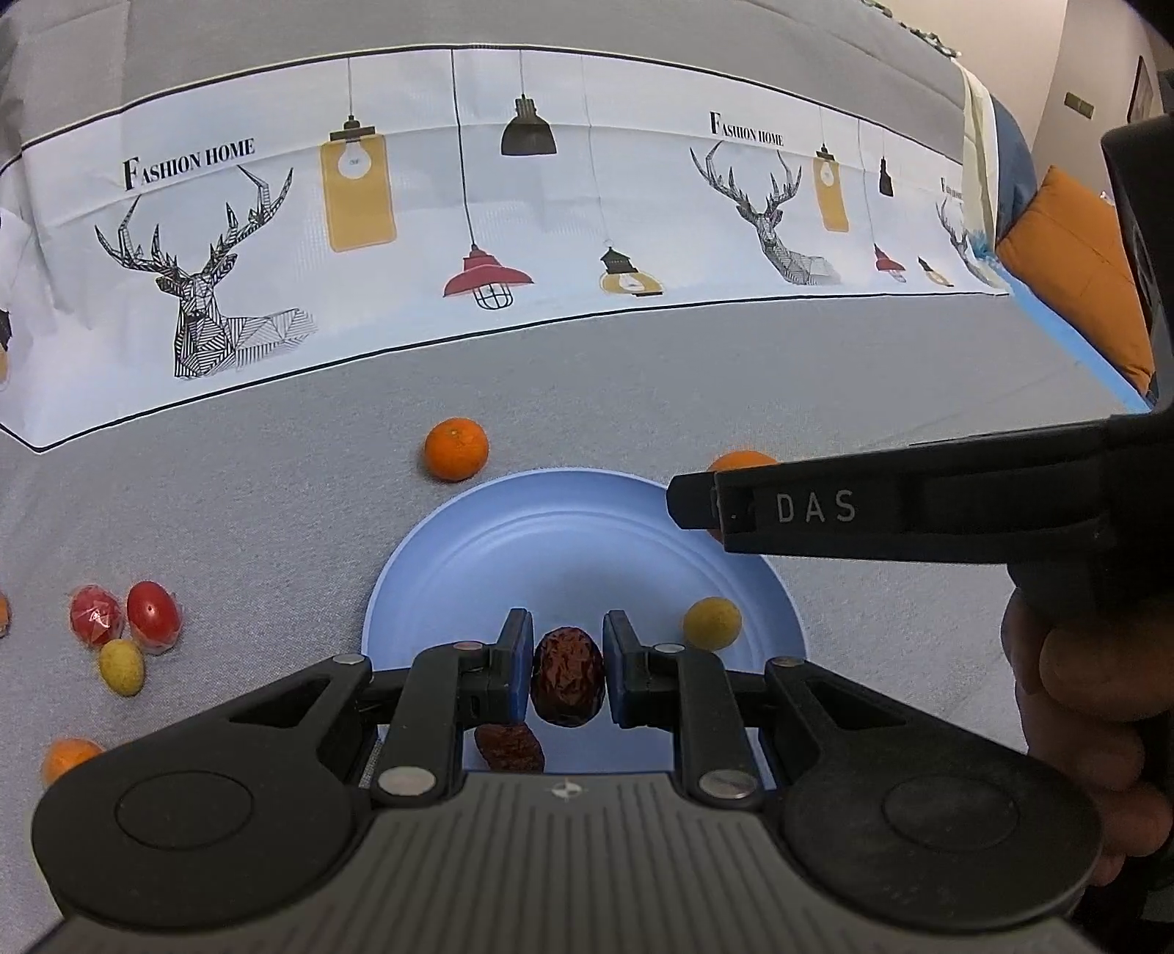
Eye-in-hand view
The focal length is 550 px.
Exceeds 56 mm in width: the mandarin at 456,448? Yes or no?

no

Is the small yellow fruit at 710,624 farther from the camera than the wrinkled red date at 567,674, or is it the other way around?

the small yellow fruit

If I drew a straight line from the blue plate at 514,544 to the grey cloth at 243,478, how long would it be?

17.4 cm

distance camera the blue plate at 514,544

27.7 cm

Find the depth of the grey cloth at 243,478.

29.0 cm

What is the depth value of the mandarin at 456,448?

30.3 cm

